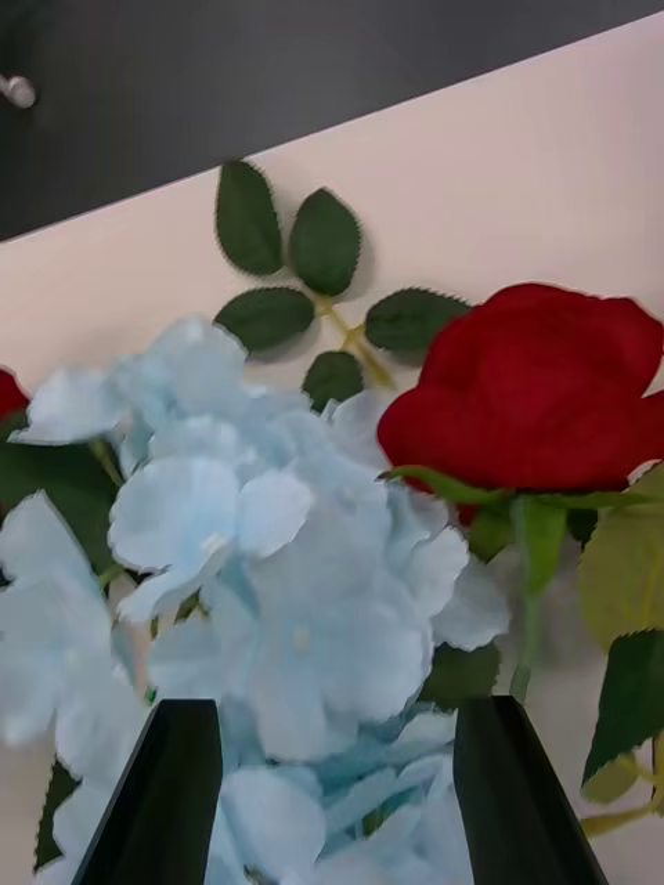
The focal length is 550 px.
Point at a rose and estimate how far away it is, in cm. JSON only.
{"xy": [526, 385], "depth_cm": 14.9}
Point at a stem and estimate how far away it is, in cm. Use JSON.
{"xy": [519, 683], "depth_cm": 18.1}
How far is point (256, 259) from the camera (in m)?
0.25
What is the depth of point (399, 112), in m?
0.25
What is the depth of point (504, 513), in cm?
17.0
